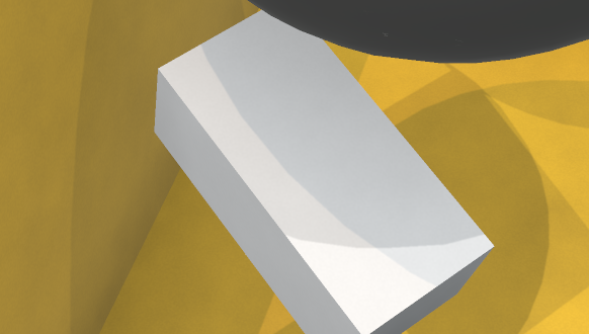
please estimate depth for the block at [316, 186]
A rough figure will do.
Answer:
0.30 m.
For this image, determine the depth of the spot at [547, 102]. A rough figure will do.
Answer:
0.47 m.
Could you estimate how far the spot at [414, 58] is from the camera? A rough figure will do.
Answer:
0.28 m.
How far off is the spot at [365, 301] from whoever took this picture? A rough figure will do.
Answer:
0.29 m.
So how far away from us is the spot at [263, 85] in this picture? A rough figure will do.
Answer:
0.31 m.
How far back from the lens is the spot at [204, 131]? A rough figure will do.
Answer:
0.30 m.
